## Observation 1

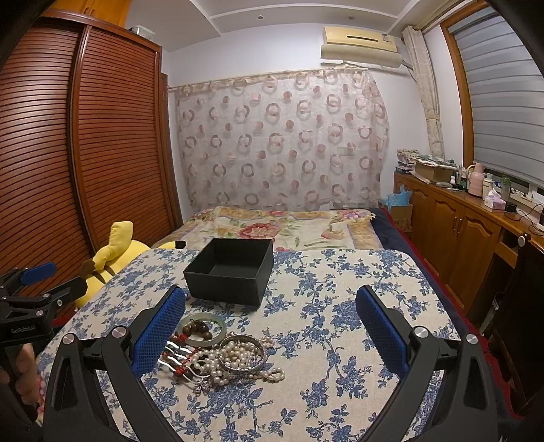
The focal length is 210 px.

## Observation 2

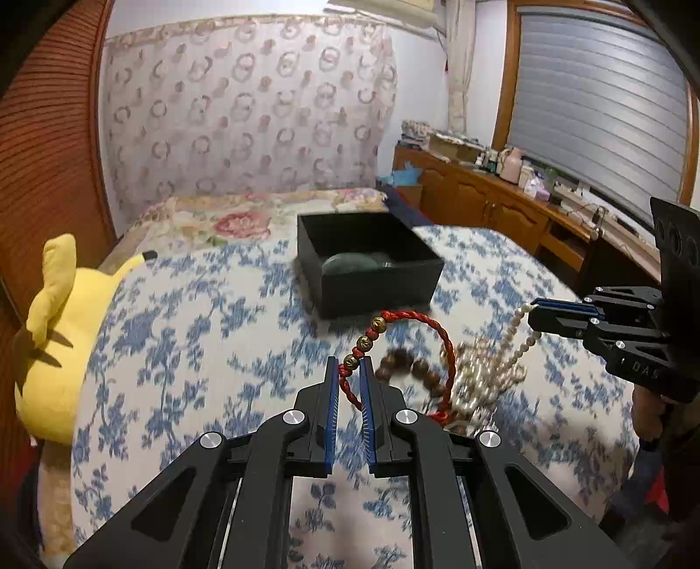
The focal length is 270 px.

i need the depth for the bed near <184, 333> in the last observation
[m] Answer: 0.2
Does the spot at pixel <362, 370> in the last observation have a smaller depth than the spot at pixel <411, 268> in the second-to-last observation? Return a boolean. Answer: true
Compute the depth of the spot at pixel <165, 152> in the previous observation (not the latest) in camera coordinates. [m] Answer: 1.3
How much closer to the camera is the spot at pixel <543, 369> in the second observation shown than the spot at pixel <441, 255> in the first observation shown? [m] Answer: 0.9
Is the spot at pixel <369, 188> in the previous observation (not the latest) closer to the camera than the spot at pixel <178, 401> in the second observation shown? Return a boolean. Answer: false
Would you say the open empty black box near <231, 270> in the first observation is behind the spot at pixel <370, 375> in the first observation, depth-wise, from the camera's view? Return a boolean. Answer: true
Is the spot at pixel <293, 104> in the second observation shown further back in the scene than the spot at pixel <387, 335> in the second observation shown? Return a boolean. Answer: true
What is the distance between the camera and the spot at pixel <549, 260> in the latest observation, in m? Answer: 1.2
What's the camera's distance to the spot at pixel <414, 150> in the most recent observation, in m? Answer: 1.9
